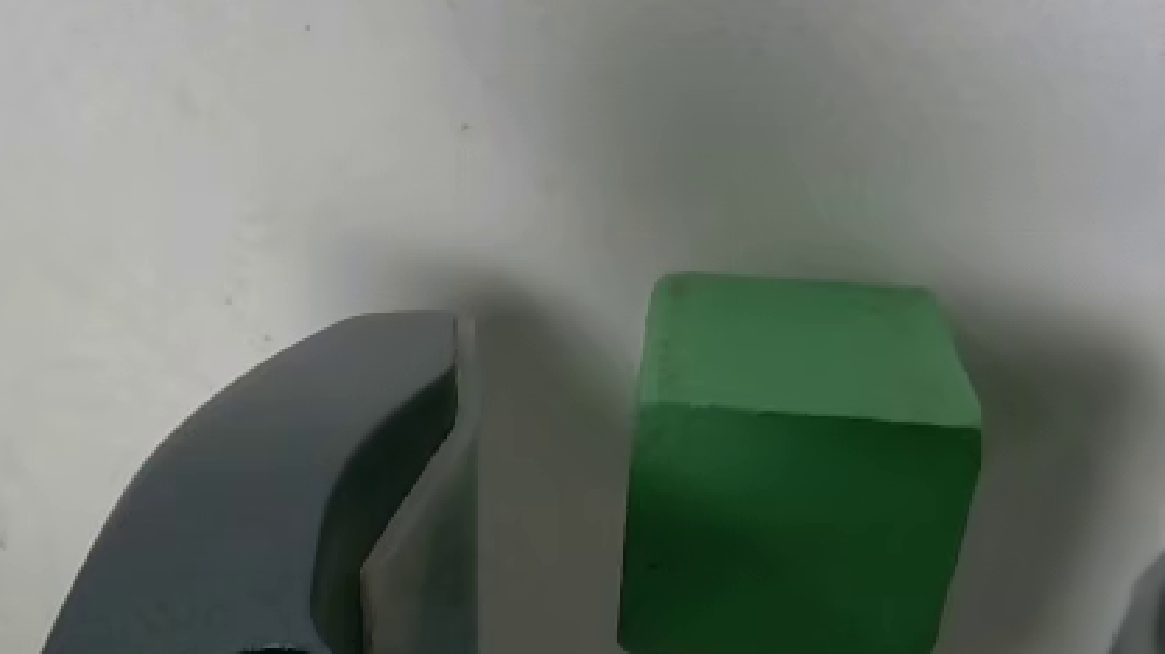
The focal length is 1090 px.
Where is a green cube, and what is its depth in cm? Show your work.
Pixel: (808, 412)
Opposite edges: (634, 461), (970, 493)
Size in pixels = √((970 − 634)² + (493 − 461)²) = 338 px
True size ≈ 3.7 cm
Distance from the camera = focal length × true size ÷ size in pixels = 1090 × 3.7 ÷ 338 = 11.9 cm
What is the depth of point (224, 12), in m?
0.15
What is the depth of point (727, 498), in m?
0.13
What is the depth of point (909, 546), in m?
0.12
